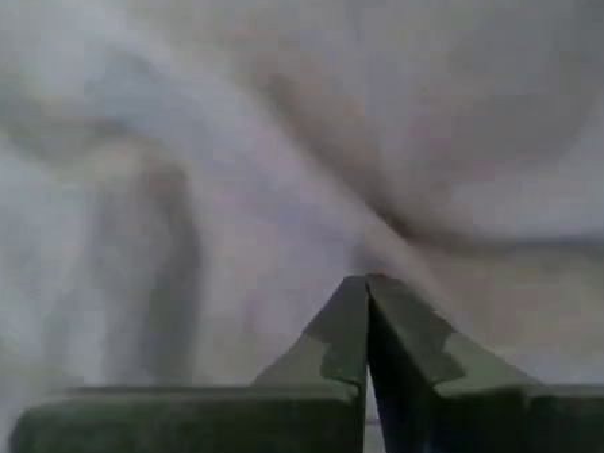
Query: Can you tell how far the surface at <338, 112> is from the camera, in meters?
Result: 0.14 m
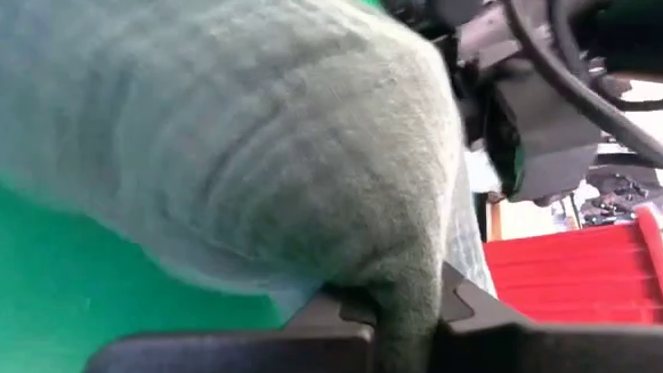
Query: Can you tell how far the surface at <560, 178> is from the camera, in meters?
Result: 0.18 m
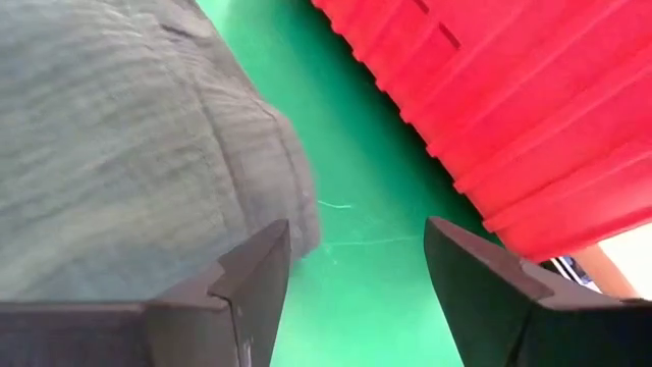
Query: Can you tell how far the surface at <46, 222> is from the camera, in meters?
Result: 0.10 m
